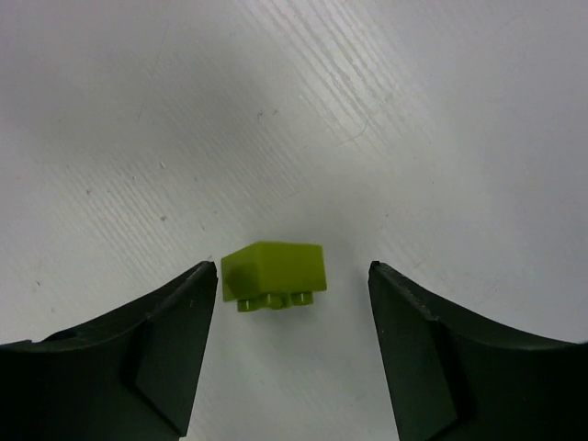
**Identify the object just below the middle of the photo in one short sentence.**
It is a green toy building brick with its studs facing the bottom of the photo.

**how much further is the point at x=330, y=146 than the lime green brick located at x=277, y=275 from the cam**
2.6 cm

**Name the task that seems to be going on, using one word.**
Grasping

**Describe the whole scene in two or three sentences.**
A single green toy brick lies on a plain, pale grey surface with a few small dark specks. Two black gripper fingers reach in from the bottom left and bottom right, one on either side of the brick. Nothing else stands on the surface.

